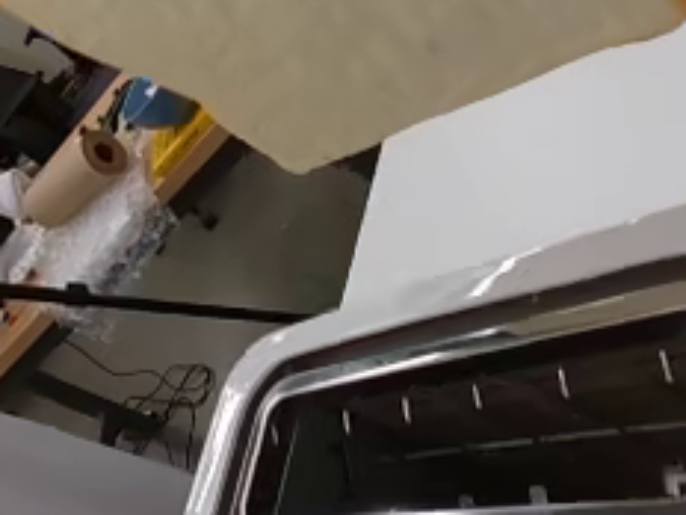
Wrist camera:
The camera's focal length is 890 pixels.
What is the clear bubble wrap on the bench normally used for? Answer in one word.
Packing
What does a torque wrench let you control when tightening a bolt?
It lets you control how much torque is applied to the bolt.
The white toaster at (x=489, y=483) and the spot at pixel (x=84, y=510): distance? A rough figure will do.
around 1.1 m
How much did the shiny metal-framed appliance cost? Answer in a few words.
Can't tell from the photo.
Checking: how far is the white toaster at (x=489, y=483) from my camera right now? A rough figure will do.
around 0.3 m
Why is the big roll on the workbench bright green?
The roll on the workbench is brown, not bright green.
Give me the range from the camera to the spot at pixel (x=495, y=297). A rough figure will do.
around 0.2 m
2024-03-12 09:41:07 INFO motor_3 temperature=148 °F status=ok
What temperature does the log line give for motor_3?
The log line gives 148 °F for motor_3.
